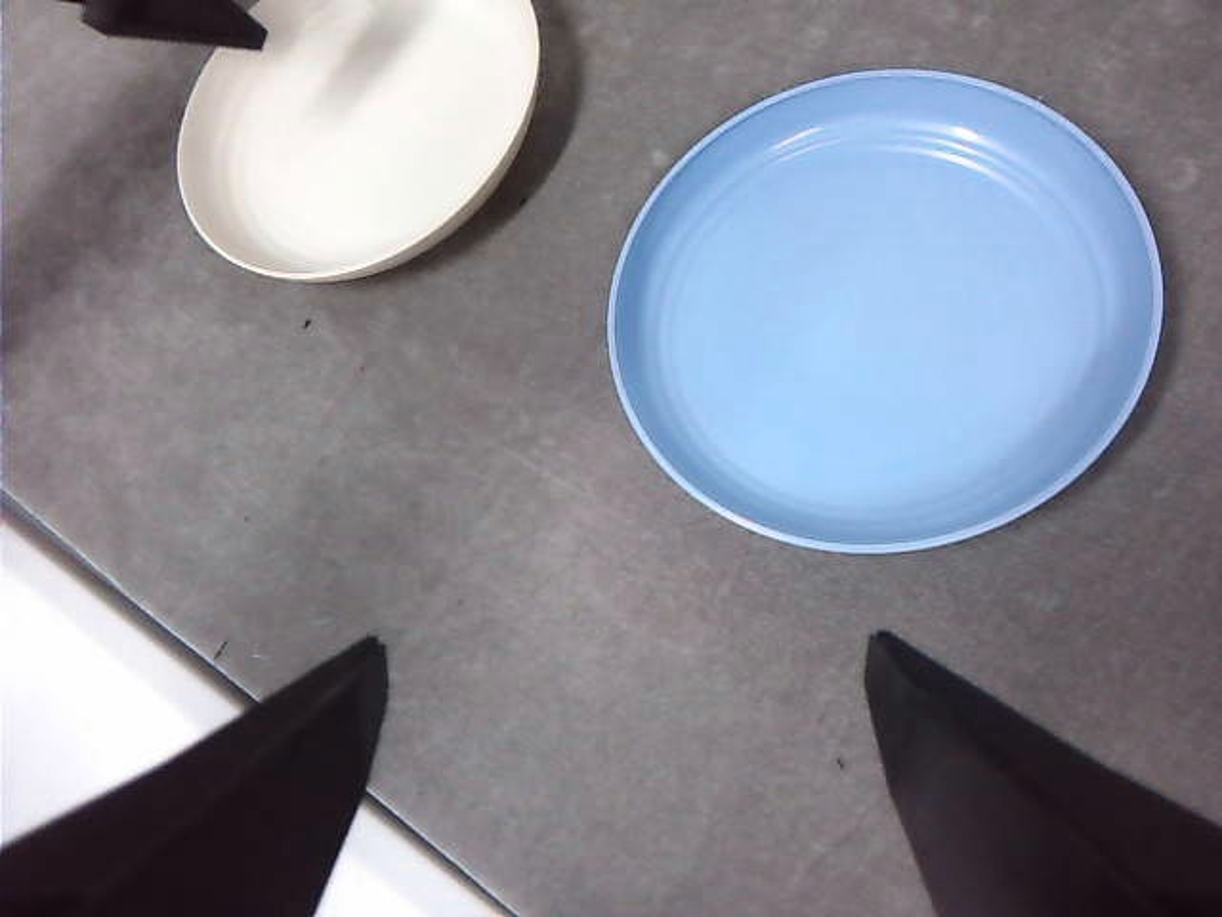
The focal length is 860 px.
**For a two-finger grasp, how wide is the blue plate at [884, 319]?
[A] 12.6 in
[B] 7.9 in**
[B]

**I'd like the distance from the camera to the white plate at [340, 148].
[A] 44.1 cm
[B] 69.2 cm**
[A]

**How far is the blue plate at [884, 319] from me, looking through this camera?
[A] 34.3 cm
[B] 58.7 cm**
[A]

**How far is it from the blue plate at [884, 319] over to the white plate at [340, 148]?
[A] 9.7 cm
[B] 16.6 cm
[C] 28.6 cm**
[C]

